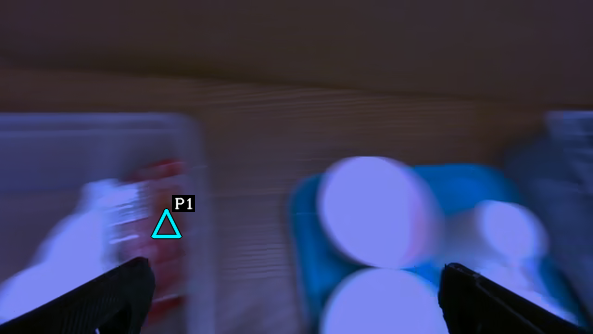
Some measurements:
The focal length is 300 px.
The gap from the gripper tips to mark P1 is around 21.0 cm.
